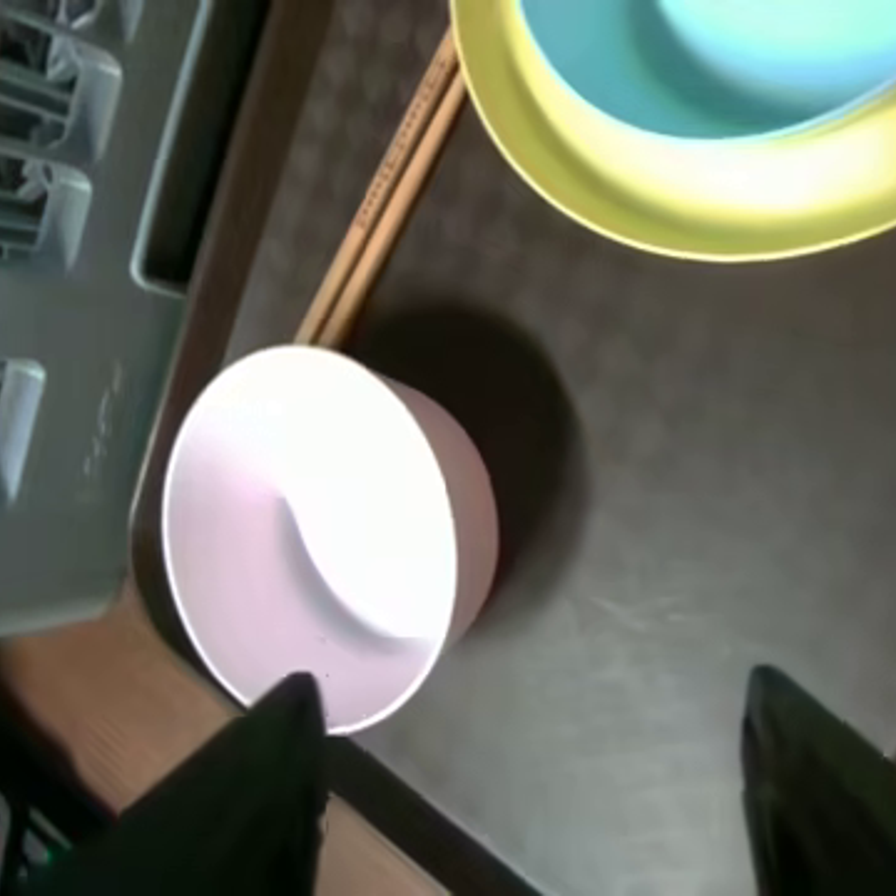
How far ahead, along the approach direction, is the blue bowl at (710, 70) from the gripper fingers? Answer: 6.9 in
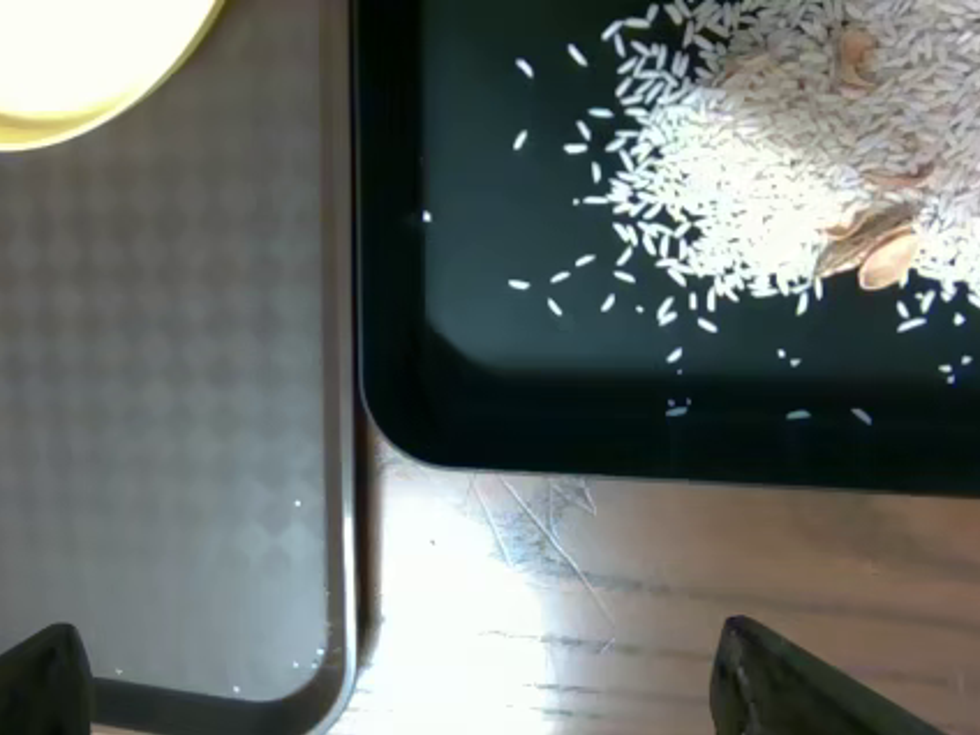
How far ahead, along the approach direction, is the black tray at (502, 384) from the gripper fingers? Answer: 6.1 in
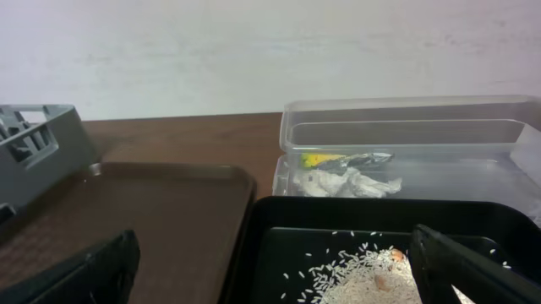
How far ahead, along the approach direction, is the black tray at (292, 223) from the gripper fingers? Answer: 7.1 in
